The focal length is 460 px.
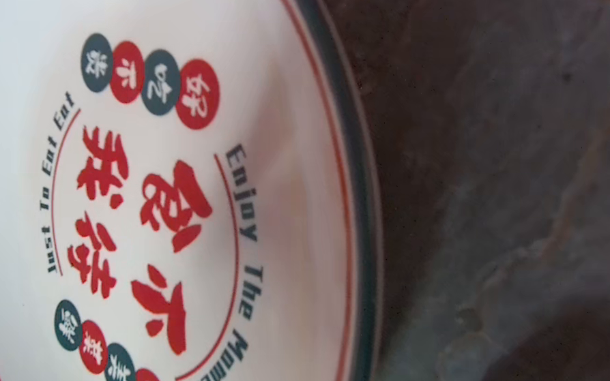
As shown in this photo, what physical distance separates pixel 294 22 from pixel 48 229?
142mm

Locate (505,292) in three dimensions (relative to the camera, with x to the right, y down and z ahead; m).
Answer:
(0.039, 0.019, 0.095)

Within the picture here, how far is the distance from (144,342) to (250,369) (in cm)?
4.6

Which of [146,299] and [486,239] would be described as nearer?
[486,239]

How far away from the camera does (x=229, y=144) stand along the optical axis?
0.406 feet

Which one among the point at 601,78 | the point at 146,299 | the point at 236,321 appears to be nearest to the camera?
the point at 601,78

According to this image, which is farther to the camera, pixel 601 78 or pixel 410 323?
pixel 410 323

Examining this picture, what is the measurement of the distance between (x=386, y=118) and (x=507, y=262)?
0.123ft

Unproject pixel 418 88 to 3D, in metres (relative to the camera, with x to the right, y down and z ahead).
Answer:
(0.024, -0.021, 0.101)

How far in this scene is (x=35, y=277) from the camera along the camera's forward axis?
184 millimetres

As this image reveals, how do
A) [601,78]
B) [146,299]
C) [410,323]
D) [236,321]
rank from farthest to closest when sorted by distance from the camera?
1. [146,299]
2. [236,321]
3. [410,323]
4. [601,78]

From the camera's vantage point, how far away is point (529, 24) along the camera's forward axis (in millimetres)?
89

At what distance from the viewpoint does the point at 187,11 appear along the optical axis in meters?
0.125

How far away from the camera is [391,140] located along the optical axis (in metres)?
0.105

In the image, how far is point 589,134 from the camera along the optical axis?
8.6 centimetres

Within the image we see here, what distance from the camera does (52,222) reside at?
176mm

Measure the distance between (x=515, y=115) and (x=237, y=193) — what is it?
6.9 cm

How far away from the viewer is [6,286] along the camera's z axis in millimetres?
186

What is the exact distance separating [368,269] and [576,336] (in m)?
0.040

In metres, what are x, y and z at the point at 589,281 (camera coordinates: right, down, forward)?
(0.051, 0.015, 0.088)

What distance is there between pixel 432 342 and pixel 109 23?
131 mm

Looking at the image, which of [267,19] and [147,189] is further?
[147,189]

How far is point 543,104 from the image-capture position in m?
0.089
